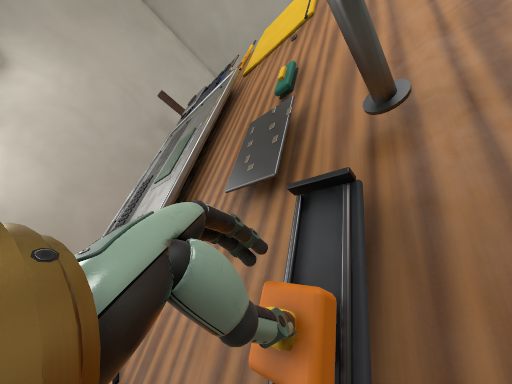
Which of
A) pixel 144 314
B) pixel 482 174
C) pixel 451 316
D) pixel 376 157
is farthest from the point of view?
pixel 376 157

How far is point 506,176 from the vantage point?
163 mm

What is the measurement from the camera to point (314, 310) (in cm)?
12.7

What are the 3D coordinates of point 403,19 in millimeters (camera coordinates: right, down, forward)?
(274, -321, 368)

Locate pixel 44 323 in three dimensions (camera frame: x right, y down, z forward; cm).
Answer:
(-3.4, 2.1, 3.2)

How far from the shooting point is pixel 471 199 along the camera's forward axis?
170 mm

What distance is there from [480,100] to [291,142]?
261 millimetres

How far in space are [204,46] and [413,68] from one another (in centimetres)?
265.9

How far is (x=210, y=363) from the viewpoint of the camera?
0.265 meters

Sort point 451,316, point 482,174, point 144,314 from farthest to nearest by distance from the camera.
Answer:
point 482,174 > point 451,316 > point 144,314

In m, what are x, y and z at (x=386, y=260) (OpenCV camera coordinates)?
(0.125, 0.066, 0.189)

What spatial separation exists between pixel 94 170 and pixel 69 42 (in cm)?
103.6

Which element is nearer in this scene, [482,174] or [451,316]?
[451,316]

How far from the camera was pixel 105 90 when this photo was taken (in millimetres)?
1653

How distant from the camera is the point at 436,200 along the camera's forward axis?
18.7 cm

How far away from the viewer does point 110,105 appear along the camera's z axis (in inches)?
65.20

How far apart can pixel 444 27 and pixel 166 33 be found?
9.053 ft

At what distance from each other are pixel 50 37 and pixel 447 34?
234.1 cm

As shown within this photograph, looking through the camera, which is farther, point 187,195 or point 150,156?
point 150,156

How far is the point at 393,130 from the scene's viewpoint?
25.9 cm

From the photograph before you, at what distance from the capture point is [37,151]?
1295 mm

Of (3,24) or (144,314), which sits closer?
(144,314)

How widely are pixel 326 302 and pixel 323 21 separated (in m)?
0.858
